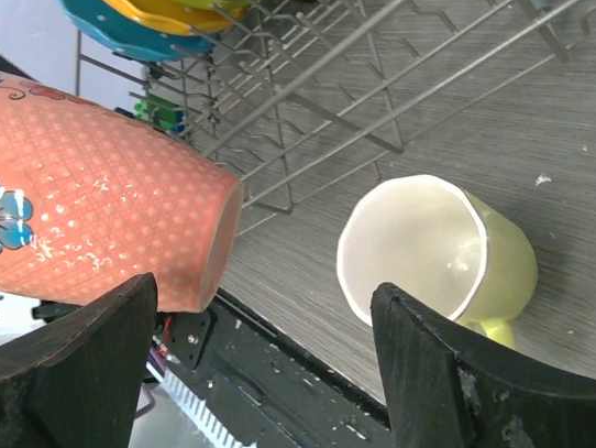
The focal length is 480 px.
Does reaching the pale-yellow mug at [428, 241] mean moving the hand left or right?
right
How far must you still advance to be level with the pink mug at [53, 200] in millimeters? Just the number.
19
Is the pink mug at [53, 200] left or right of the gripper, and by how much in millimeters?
left 64
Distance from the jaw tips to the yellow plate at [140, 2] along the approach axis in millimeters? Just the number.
352
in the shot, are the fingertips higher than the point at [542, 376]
yes
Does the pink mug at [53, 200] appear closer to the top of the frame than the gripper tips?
yes
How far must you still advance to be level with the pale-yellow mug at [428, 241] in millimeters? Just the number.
106
